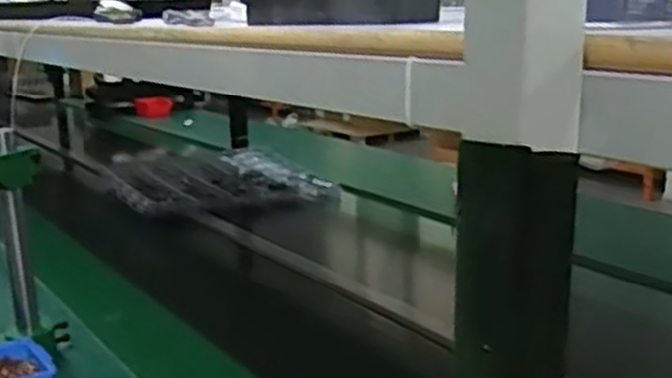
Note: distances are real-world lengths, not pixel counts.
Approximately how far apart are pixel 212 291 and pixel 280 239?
22.0 centimetres

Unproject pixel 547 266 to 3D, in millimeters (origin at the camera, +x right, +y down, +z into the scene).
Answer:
(105, 39, 402)

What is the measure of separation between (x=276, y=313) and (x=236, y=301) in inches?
4.24

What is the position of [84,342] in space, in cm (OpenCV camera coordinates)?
(-38.7, 23.6, 120.5)

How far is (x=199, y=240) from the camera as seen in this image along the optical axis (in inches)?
77.17

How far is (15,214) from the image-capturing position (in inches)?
41.99

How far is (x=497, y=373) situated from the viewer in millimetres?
405

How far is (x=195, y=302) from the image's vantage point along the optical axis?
1975mm

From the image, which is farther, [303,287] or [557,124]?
[303,287]

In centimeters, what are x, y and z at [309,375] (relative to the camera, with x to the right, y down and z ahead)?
(-6.6, 46.5, 196.9)

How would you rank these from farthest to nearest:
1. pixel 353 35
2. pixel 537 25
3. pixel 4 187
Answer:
1. pixel 4 187
2. pixel 353 35
3. pixel 537 25

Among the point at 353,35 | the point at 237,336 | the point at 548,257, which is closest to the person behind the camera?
the point at 548,257

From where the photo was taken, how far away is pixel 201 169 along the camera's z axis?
2352mm

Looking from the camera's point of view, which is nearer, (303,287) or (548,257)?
(548,257)

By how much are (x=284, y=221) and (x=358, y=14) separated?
1.38 m

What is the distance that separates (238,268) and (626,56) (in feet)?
5.55

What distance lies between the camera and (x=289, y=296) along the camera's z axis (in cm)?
199.4

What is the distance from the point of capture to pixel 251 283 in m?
2.00

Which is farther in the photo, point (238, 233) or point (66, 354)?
point (238, 233)

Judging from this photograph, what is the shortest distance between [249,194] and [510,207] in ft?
5.63

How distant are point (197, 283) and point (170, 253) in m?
0.10

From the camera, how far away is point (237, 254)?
2001mm

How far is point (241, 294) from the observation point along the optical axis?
2.00 metres
